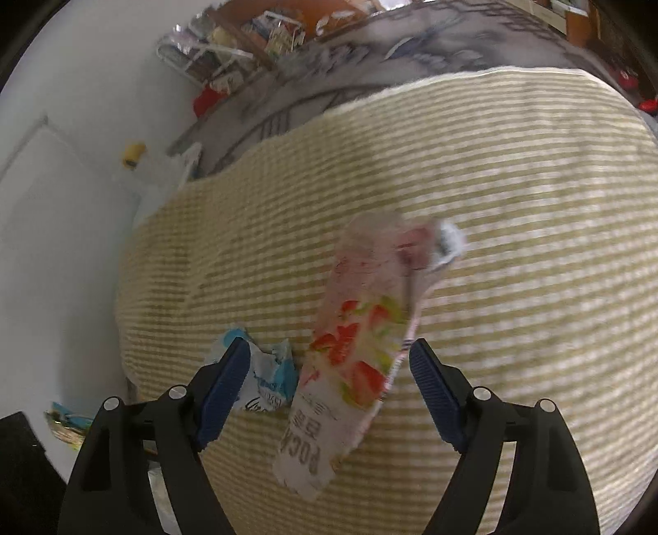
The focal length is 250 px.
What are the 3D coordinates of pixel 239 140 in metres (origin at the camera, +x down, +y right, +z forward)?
(-0.199, -0.132, 0.316)

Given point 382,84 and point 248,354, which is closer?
point 248,354

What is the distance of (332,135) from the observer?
217 mm

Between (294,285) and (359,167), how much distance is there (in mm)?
108

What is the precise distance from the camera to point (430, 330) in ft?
0.45

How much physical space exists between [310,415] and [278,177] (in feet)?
0.70

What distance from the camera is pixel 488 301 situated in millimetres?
125

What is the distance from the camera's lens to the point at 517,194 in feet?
0.41

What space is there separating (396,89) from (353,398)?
0.26 metres

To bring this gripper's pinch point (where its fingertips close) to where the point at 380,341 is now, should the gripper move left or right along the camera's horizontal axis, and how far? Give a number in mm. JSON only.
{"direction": "right", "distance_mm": 21}

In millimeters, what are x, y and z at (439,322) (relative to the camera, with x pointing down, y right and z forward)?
(26, 64, 137)

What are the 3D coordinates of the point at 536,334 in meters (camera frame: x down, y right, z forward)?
(0.033, 0.117, 0.105)

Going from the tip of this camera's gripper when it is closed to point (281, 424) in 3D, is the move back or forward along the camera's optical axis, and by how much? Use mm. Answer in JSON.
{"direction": "forward", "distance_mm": 42}

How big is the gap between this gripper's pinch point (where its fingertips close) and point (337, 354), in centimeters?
1.4

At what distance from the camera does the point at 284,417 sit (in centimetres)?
17.1

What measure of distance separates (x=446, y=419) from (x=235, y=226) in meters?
0.25

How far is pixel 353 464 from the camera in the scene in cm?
13.7

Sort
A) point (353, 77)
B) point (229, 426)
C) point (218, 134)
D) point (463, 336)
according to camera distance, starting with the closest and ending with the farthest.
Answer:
1. point (463, 336)
2. point (229, 426)
3. point (353, 77)
4. point (218, 134)

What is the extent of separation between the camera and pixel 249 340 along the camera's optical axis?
0.20m

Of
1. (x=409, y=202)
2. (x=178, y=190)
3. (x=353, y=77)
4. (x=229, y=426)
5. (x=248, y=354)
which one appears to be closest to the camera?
(x=248, y=354)

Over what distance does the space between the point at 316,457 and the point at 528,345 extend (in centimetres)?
13.0

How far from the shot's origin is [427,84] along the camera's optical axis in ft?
0.58

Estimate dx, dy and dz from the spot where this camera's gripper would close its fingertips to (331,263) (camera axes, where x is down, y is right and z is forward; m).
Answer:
(-0.046, 0.000, 0.053)

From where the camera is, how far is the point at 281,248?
8.25 inches

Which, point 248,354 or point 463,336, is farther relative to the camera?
point 463,336

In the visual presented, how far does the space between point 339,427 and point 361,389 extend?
2.3cm

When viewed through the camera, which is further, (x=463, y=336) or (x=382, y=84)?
(x=382, y=84)
